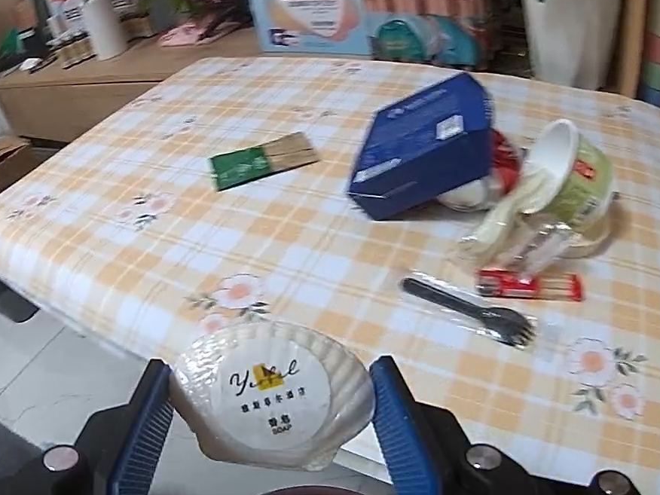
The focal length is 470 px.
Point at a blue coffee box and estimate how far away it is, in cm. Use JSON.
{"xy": [427, 145], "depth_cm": 35.7}
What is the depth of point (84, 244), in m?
0.459
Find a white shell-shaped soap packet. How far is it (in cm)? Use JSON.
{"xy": [264, 392], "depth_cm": 11.0}
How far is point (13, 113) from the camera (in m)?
1.564
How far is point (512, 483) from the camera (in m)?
0.067
